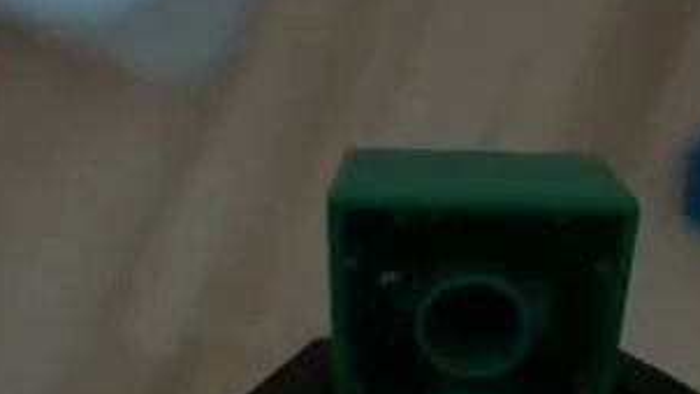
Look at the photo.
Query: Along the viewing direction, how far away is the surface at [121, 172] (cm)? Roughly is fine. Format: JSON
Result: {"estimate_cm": 27}
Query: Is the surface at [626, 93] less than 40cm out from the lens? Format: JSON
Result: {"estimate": true}
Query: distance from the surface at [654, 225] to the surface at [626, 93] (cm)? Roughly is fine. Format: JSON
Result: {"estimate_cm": 5}
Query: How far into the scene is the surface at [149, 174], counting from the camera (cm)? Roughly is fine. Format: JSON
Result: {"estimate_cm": 27}
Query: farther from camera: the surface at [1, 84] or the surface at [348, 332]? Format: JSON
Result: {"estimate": "surface at [1, 84]"}
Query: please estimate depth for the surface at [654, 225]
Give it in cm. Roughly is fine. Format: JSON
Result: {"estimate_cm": 25}
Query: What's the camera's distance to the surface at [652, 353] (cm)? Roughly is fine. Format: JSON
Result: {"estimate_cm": 24}
